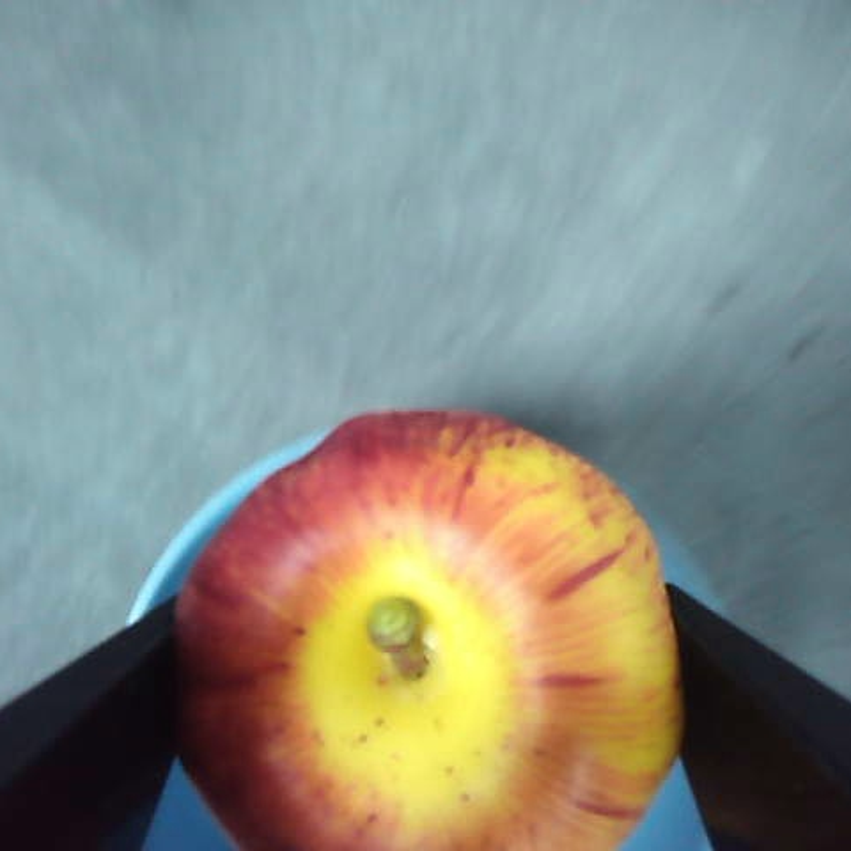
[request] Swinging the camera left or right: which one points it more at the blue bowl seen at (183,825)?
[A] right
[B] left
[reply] B
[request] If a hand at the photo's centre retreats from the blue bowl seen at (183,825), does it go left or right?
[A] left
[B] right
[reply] B
